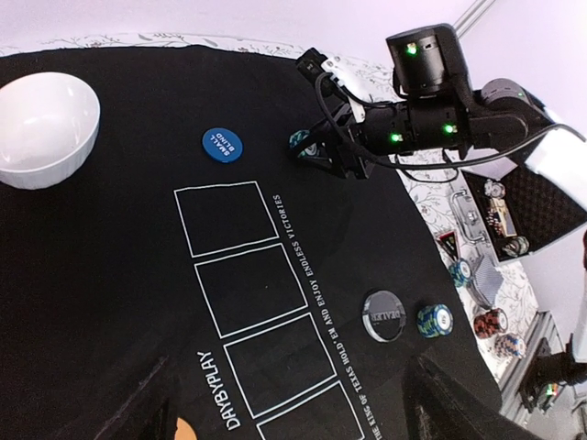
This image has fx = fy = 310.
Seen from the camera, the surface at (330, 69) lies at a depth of 29.1 cm.
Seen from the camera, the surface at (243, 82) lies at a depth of 41.9 cm.
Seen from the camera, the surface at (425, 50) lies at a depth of 23.2 cm.
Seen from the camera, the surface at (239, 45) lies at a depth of 46.4 cm.
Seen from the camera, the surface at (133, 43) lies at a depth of 36.2 cm.
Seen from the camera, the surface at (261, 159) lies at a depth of 36.5 cm.
